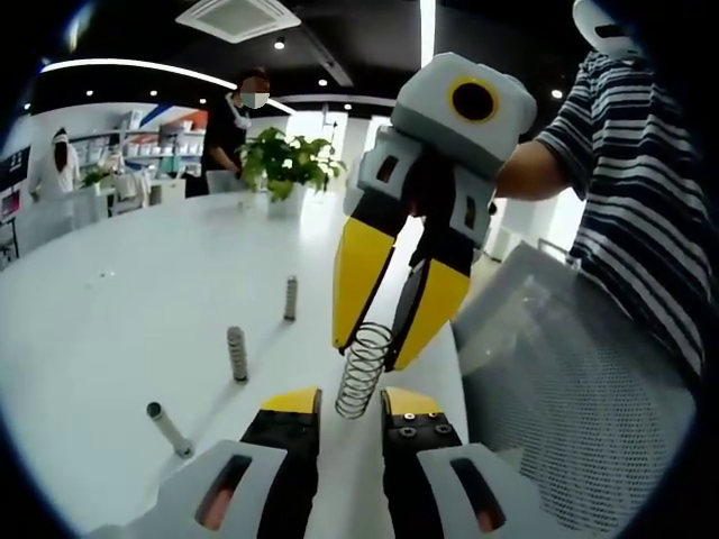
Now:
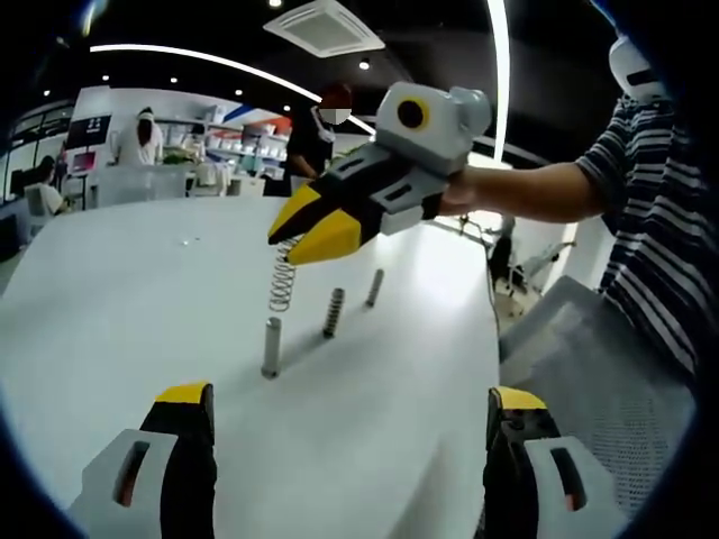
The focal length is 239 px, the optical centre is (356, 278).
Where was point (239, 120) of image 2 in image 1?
[156, 122]
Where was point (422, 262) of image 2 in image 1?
hidden
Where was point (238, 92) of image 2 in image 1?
[153, 93]
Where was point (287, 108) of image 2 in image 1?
[202, 101]
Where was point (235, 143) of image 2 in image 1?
[153, 146]
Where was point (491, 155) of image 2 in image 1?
hidden
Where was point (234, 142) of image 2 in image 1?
[152, 145]
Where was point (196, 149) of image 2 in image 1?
[114, 161]
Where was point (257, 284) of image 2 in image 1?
[161, 322]
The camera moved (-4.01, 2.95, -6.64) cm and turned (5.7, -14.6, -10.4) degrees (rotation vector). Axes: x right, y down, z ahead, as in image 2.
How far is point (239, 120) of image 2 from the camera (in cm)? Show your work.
Match in image 1: (156, 122)
Lens distortion: too large to triangulate
Estimated depth ≈ 390.3 cm
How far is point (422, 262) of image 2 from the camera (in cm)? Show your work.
Match in image 1: hidden, so can't triangulate
Estimated depth ≈ 69.5 cm
